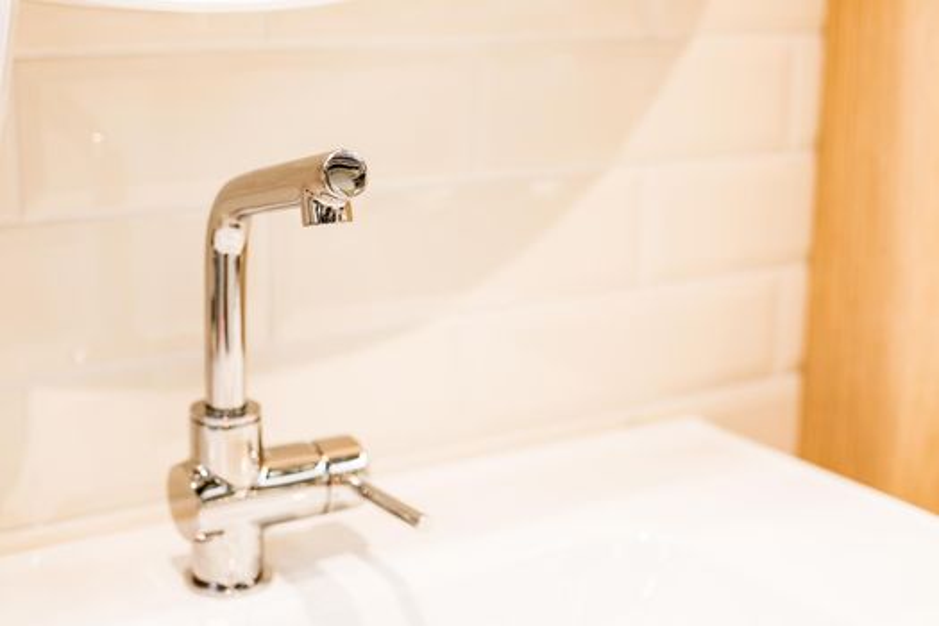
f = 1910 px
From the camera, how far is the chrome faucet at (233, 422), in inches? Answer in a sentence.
The chrome faucet at (233, 422) sits 45.5 inches from the camera.
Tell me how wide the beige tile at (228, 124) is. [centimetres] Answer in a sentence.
To fit around the beige tile at (228, 124), the fingers should spread 8.9 centimetres.
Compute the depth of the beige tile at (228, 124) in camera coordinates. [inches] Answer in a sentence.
From where the picture was taken, the beige tile at (228, 124) is about 48.1 inches away.
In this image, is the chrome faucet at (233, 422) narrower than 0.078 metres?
no
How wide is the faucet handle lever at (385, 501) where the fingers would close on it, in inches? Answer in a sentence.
A grasp on the faucet handle lever at (385, 501) requires a jaw opening of about 0.4 inches.
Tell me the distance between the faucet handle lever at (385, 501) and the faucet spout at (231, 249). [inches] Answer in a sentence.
distance from the faucet handle lever at (385, 501) to the faucet spout at (231, 249) is roughly 7.0 inches
